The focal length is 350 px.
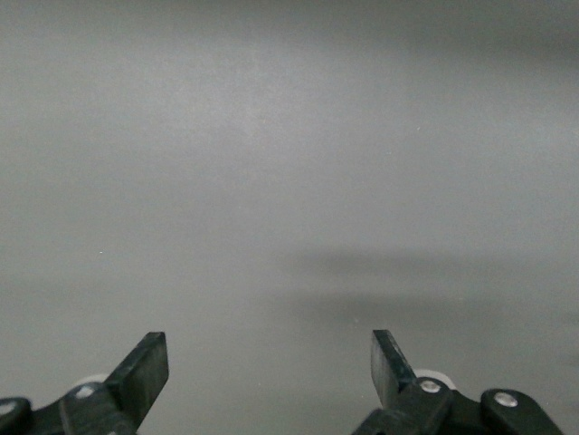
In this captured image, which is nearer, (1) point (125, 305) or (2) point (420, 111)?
(2) point (420, 111)

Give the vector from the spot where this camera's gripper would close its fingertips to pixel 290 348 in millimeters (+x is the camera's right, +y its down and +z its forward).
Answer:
(8, 135, 380)

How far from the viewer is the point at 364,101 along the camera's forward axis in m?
0.488

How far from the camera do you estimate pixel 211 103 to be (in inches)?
19.48

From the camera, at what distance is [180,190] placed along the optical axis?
514 mm

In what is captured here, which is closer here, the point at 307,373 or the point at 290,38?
the point at 290,38

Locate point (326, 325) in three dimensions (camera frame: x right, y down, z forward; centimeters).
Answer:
(5.2, 16.0, 53.7)

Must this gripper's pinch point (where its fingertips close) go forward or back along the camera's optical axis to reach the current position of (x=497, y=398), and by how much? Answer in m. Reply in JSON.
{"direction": "back", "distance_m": 0.067}

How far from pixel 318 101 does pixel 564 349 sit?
0.526m

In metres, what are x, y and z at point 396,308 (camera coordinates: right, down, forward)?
(0.158, 0.132, 0.530)

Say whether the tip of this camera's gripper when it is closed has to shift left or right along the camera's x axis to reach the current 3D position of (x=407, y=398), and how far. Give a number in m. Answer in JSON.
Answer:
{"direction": "right", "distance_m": 0.043}

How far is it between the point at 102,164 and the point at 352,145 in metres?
0.365

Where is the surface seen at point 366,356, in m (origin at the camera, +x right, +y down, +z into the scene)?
(0.116, 0.209, 0.542)

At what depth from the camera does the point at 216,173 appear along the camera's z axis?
50.9 cm

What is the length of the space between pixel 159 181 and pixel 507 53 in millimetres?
518

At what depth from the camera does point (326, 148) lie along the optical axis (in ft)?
1.636

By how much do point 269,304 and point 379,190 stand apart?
0.236 metres

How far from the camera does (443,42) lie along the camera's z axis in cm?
47.3

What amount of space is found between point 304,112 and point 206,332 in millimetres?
362

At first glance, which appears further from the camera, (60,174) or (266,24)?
(60,174)

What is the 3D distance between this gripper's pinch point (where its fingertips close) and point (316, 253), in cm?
36.0

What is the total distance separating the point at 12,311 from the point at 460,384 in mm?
715

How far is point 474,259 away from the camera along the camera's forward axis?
1.691 feet

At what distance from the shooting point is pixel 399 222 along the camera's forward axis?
511 mm

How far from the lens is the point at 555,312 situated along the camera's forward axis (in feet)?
1.718
